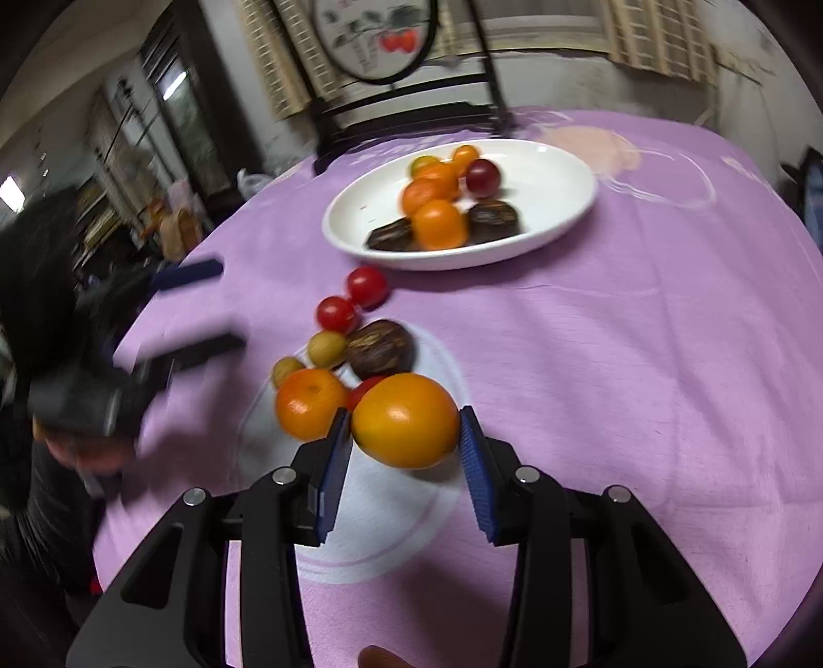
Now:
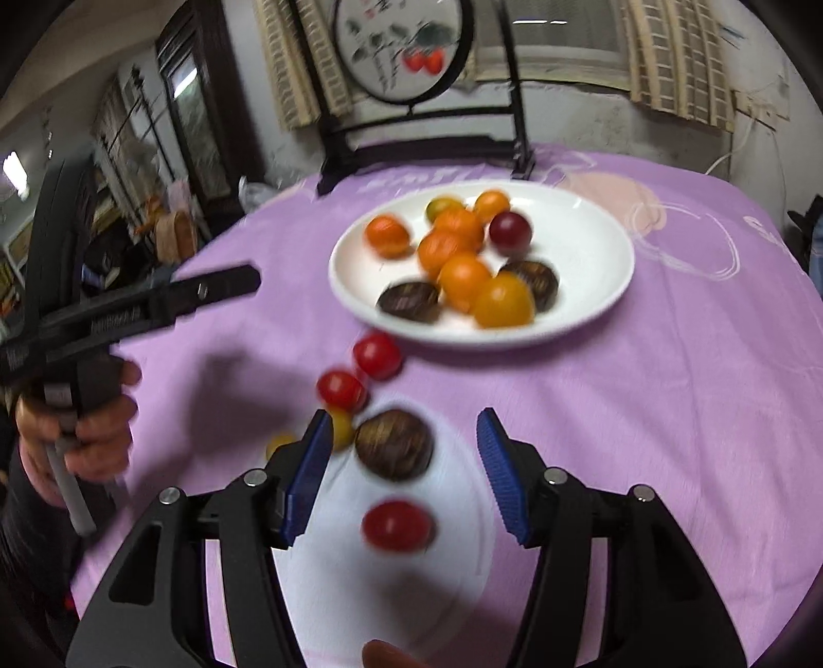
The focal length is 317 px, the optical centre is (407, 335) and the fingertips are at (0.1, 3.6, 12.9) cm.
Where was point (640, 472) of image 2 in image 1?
[612, 366]
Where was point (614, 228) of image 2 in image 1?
[578, 165]
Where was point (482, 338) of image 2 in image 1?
[456, 256]
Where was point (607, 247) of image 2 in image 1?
[572, 181]
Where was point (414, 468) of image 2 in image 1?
[399, 364]
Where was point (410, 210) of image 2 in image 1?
[396, 172]
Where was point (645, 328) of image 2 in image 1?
[613, 247]
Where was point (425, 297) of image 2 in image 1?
[404, 231]
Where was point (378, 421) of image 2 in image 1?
[367, 331]
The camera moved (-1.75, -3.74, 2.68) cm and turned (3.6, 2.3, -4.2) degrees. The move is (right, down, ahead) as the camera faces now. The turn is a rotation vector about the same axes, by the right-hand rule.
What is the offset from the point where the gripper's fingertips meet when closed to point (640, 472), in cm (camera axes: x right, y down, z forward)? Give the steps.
Match in image 1: (612, 366)
Lens distortion: too large to triangulate
Estimated depth: about 11.7 cm
Right of the camera: about 11.8 cm
Down from the camera: about 7.0 cm
Offset = (right, down, depth) - fingertips = (11.8, 7.0, 11.7) - (0.1, 3.6, 12.9) = (11.7, 3.4, -1.2) cm
Is that point where the fingertips would close? no
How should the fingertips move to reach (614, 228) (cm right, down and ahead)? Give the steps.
Match in image 1: (578, 165)
Lens distortion: noticeable, but triangulation still works here
Corrected for the turn = (578, 165) rotated by (-3.6, -2.3, 4.2) degrees = (568, 205)
Shift in x = 568 - 614 = -46 px
Pixels from centre = 568 - 407 = 161 px
Depth = (focal length * move right - pixels from centre * move ahead) / shift = (317 * (-1.75) - 161 * 2.68) / (-46) = (-554.75 - 431.48) / (-46) = -986.23 / (-46) = 21.4 cm
Right of the camera: about 17.4 cm
Down from the camera: about -9.0 cm
Offset = (right, down, depth) - fingertips = (17.4, -9.0, 21.4) - (0.1, 3.6, 12.9) = (17.3, -12.6, 8.5) cm
Is that point where the fingertips would close? no
